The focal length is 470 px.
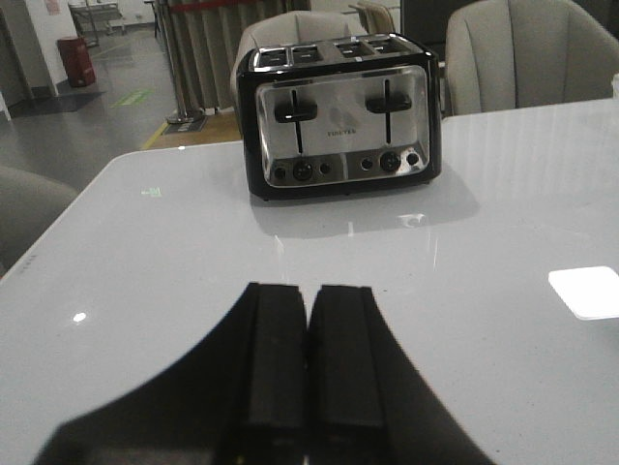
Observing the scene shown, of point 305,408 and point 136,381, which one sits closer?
point 305,408

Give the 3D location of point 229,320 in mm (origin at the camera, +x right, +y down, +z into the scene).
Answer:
(-17, 23, 99)

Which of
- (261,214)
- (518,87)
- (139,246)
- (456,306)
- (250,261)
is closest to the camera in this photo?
(456,306)

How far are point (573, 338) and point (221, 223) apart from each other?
1.340 ft

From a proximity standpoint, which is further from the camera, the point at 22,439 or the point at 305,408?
the point at 22,439

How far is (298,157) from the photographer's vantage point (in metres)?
0.618

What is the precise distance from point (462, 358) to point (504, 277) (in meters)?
0.120

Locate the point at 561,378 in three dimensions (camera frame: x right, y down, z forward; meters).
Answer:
(0.180, 0.120, 0.344)

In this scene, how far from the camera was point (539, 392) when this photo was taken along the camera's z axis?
0.333m

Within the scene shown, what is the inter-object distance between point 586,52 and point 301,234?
1.118 metres

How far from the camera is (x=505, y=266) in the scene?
47.0 cm

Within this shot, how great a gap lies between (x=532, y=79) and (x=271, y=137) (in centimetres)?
103.3

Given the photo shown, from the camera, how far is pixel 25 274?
0.544 m

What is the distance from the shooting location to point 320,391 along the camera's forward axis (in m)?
0.079

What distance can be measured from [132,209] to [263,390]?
64.8 centimetres

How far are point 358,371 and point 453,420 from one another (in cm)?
1.7

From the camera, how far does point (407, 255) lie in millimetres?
505

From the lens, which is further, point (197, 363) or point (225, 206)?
point (225, 206)

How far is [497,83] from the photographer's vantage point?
1.330 m

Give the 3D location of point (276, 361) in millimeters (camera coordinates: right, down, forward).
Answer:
(-6, 28, 87)

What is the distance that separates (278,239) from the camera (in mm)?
561

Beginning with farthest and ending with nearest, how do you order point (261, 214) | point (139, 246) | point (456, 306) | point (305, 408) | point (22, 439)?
point (261, 214) > point (139, 246) > point (456, 306) > point (22, 439) > point (305, 408)

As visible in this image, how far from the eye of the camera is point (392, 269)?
0.484 meters
